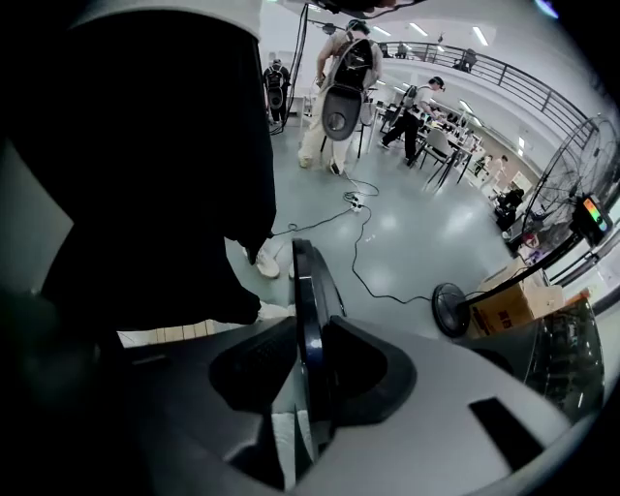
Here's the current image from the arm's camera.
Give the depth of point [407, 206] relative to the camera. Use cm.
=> 138.9 cm
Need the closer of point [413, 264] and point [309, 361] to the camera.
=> point [309, 361]
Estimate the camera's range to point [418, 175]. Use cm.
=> 191.0 cm
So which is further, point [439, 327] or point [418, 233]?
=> point [418, 233]
